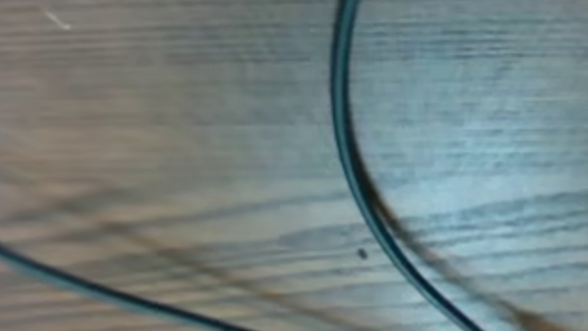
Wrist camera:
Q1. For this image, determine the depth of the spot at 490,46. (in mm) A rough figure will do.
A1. about 128 mm

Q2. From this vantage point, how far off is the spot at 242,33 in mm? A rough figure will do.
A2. about 139 mm

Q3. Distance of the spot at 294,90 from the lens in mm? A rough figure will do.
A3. about 145 mm

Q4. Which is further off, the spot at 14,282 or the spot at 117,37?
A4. the spot at 14,282

